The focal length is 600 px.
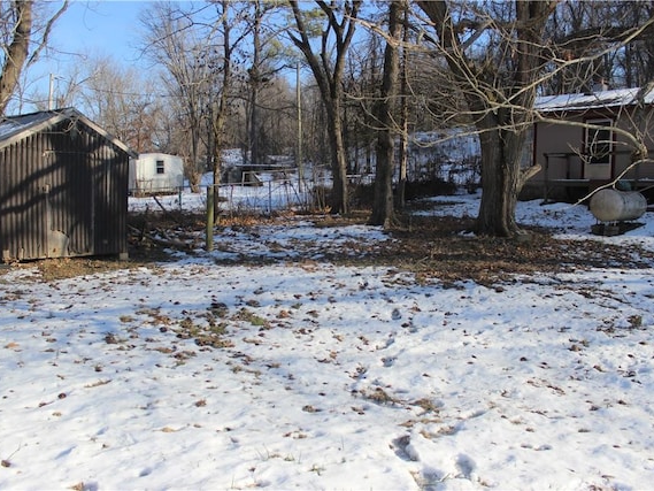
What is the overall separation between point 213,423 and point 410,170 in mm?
27474

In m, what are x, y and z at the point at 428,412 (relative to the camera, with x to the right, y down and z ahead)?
(0.83, 1.37, 5.00)

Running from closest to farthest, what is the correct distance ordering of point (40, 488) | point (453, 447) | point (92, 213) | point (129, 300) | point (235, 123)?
point (40, 488)
point (453, 447)
point (129, 300)
point (92, 213)
point (235, 123)

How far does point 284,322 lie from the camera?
292 inches

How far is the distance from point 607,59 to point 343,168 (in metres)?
16.8

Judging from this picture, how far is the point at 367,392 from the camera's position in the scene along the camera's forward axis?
17.7 feet

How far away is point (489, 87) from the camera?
297 inches

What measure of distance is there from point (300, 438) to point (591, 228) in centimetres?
1358

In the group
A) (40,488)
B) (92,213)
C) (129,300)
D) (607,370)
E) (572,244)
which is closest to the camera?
(40,488)

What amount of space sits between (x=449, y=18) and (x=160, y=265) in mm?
6766

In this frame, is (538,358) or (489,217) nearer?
(538,358)

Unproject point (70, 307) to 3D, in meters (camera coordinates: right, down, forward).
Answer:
(-3.28, 0.79, 7.68)

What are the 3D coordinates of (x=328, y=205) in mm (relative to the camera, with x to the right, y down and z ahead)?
(39, -1471, 22112)

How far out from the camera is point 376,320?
24.9 ft

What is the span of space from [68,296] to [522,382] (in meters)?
6.11

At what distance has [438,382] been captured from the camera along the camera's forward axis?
18.9 feet

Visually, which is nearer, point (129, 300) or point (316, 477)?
point (316, 477)

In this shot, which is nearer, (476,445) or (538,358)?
(476,445)

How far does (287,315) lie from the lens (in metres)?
7.70

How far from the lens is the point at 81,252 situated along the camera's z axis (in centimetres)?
1115

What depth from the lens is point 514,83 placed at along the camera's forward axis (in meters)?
12.7

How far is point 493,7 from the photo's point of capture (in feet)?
41.9

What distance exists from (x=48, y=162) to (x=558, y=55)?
31.6ft
